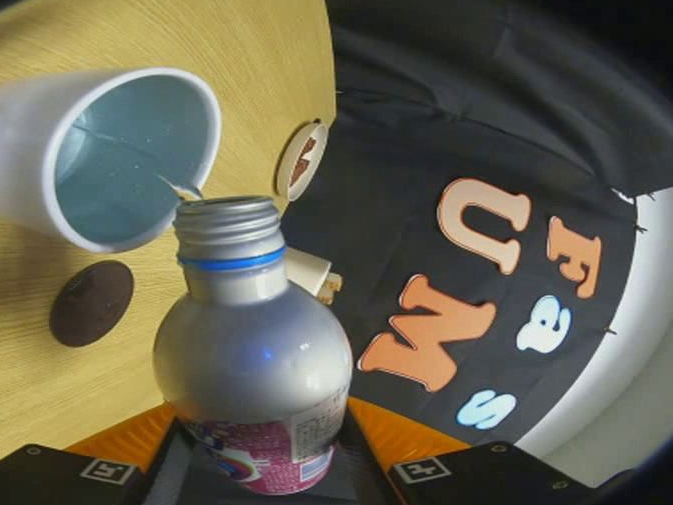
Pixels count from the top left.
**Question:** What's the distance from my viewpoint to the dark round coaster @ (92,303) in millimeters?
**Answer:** Close to 225 mm.

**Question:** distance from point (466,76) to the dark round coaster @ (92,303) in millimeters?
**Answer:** I'd say 1023 mm.

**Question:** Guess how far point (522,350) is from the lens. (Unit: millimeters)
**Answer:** I'd estimate 820 mm.

